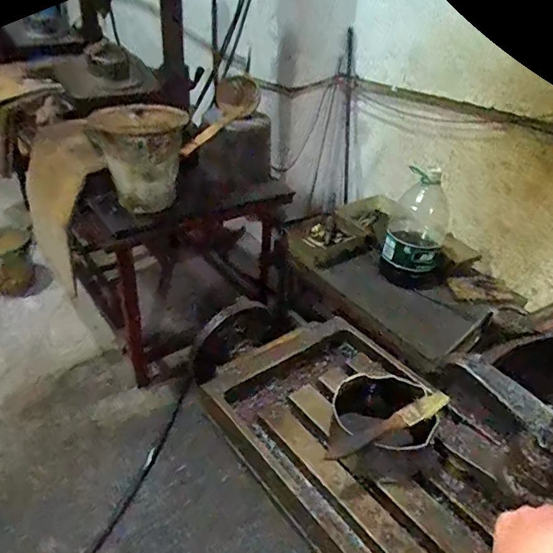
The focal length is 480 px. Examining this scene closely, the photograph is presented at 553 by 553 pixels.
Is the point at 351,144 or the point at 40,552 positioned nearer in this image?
the point at 40,552

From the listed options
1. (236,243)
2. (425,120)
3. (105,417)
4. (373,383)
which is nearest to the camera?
(373,383)

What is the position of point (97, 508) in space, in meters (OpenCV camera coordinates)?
(-0.526, 0.681, 1.408)

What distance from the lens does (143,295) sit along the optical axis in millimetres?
2032

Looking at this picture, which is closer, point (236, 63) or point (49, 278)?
point (49, 278)

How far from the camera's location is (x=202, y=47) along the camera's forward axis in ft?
6.178

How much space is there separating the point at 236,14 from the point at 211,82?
14.38 inches

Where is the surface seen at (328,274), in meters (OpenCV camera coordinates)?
(0.177, -0.005, 1.642)

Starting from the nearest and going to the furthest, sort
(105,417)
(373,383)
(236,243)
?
1. (373,383)
2. (105,417)
3. (236,243)

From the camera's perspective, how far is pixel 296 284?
5.482 ft

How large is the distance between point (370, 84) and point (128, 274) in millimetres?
1259

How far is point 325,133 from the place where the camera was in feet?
6.915

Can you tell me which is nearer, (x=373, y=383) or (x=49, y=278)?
(x=373, y=383)

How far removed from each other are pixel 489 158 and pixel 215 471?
4.347 ft

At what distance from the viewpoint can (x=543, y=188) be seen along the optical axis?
1528 millimetres

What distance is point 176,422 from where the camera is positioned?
5.066 feet

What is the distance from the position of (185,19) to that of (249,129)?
0.464 meters

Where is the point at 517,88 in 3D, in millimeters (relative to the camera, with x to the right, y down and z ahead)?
(739, -575, 1469)

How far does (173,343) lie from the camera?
1780 mm

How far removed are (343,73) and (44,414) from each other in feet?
5.785

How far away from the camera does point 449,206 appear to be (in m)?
1.670

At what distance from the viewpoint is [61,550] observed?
52.96 inches

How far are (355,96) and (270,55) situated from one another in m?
0.402
